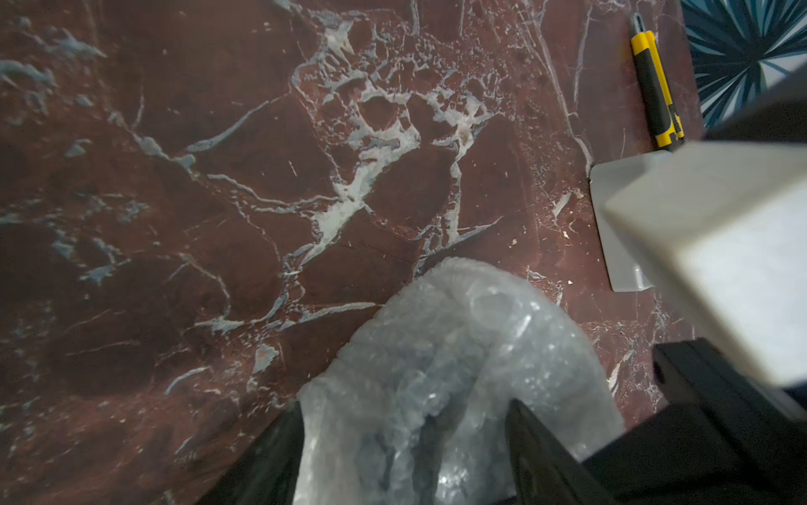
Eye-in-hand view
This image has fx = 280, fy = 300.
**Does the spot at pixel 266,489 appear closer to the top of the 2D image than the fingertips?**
No.

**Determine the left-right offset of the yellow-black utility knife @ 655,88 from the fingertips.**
11.5 inches right.

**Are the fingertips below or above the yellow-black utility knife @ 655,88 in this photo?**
Below.

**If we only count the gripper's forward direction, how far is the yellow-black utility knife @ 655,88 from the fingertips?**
Approx. 12.1 inches.

